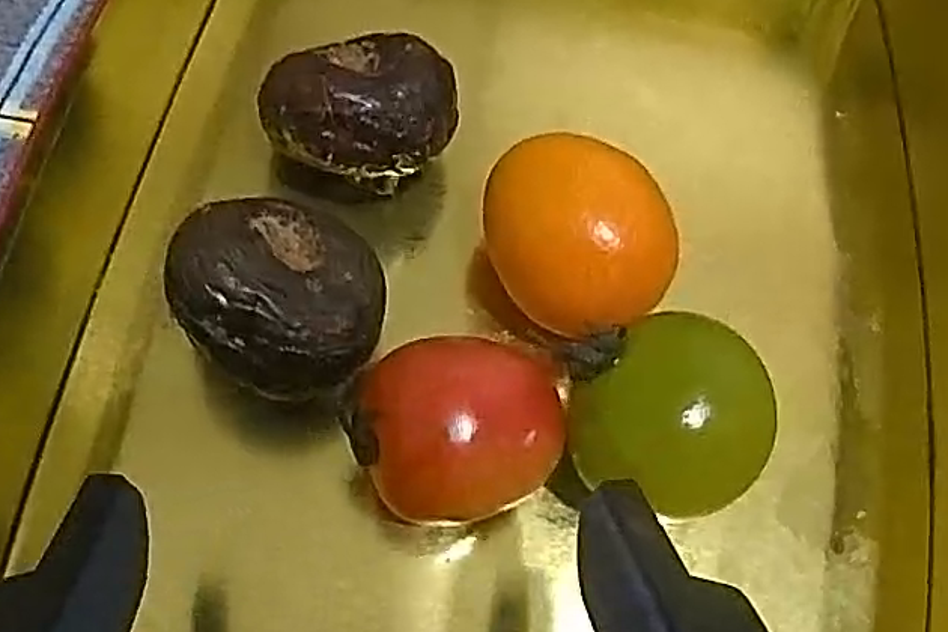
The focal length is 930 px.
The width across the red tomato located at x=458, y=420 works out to 0.03 metres.
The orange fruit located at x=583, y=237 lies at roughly 0.16 metres from the camera.
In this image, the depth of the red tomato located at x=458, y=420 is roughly 0.14 metres.
